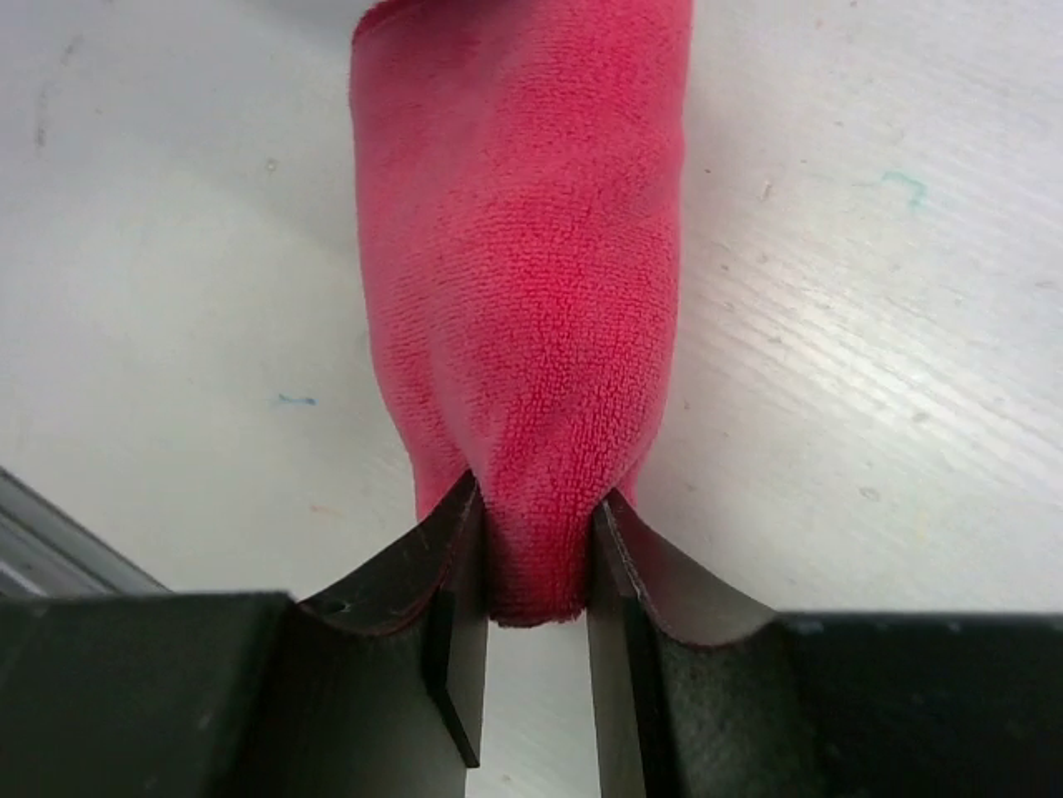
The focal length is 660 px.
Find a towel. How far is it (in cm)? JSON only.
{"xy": [519, 123], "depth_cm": 13.2}
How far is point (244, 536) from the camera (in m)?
0.22
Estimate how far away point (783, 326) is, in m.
0.19
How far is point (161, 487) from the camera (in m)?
0.23
